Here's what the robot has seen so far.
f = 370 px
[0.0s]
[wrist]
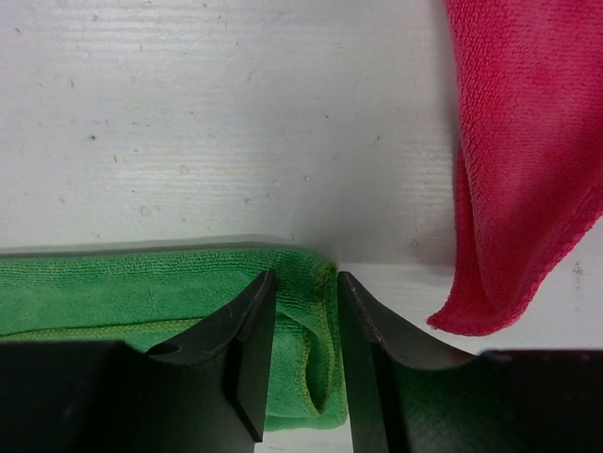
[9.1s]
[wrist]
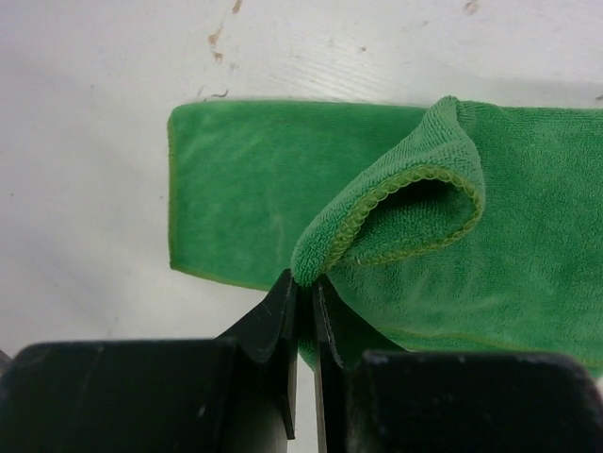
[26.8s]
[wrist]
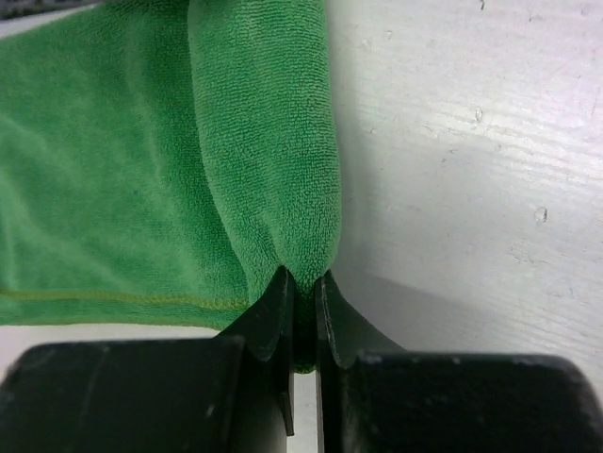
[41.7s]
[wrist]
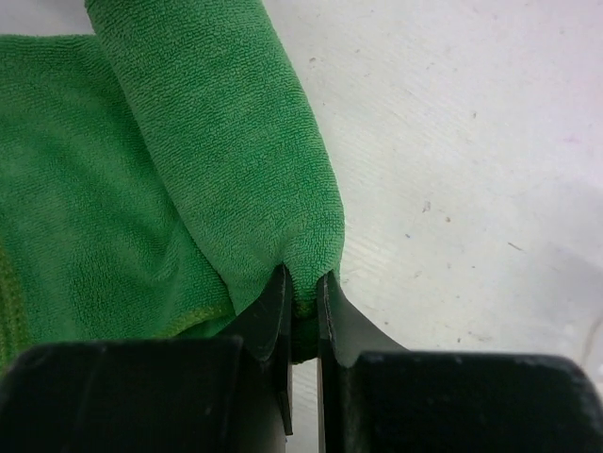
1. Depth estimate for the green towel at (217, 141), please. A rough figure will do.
5 inches
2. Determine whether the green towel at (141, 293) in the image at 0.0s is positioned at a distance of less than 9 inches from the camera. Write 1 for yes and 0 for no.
1
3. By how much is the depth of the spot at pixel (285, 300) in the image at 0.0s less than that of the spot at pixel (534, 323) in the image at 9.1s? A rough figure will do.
3 inches
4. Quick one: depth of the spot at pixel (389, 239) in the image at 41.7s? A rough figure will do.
8 inches
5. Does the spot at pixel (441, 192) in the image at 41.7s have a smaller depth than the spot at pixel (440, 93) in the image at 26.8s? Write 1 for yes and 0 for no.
0
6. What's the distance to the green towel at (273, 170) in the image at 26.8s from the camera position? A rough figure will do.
5 inches
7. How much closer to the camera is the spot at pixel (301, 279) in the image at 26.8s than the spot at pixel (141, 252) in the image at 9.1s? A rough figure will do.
9 inches
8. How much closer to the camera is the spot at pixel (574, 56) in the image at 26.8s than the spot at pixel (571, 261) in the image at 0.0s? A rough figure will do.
1 inch
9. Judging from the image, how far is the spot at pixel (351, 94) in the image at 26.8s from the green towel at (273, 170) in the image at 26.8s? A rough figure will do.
2 inches
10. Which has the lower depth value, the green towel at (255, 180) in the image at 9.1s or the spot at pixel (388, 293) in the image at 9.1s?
The spot at pixel (388, 293) in the image at 9.1s
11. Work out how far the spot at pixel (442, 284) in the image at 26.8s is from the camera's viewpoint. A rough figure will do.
6 inches
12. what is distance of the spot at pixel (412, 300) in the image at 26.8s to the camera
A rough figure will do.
6 inches
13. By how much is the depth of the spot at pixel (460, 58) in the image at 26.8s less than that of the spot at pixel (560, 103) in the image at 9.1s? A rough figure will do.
3 inches
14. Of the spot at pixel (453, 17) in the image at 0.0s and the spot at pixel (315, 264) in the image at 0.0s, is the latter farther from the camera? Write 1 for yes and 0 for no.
1
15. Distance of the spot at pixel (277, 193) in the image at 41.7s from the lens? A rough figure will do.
5 inches
